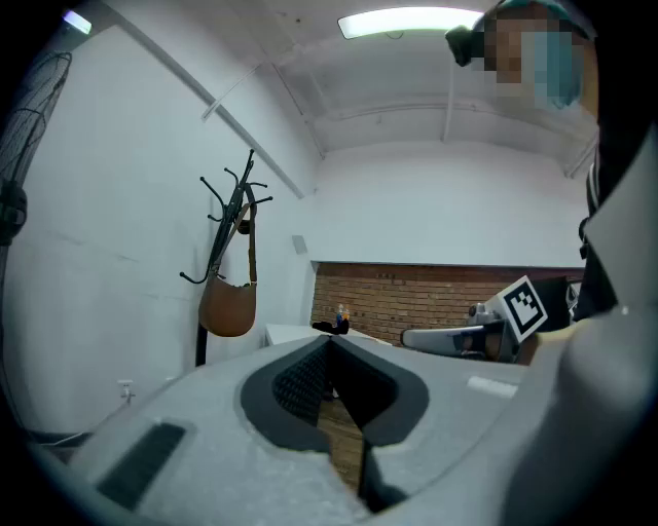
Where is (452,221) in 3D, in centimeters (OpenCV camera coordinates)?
(124.2, -39.8, 129.6)

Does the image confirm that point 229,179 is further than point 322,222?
No

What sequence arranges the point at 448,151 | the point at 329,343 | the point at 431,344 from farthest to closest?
1. the point at 448,151
2. the point at 431,344
3. the point at 329,343

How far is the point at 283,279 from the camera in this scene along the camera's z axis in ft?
5.03

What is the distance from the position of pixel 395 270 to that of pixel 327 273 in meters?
0.74

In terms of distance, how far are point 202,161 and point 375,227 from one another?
1.56m

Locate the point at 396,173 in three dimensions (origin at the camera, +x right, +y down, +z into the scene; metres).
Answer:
(0.806, -1.057, 1.636)

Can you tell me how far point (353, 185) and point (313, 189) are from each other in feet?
1.70

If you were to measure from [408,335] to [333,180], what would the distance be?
208.7cm

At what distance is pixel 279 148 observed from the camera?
4.121 feet

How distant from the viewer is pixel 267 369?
0.202 feet

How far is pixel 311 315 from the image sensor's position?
170.2cm

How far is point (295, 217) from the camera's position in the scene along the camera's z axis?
169.0 centimetres

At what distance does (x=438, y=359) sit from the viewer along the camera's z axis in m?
0.06

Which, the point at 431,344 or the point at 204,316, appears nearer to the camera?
the point at 431,344

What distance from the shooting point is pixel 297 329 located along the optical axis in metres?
1.21

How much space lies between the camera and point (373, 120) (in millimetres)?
1535

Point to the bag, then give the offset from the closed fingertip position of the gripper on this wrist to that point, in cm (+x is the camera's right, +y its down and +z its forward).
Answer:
(227,308), offset (-42.5, 14.4, 45.0)
